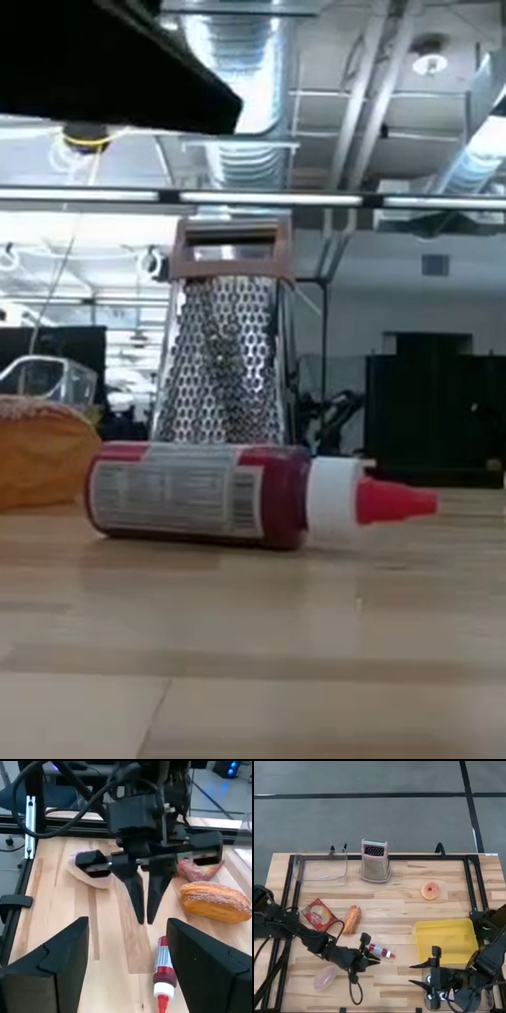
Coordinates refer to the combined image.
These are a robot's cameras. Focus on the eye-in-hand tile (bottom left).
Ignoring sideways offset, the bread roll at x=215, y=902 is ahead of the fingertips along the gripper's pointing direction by 297 mm.
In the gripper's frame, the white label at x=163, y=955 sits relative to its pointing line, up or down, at 173 mm down.
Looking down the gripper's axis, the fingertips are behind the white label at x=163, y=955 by 208 mm.
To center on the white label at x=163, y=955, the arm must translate right.
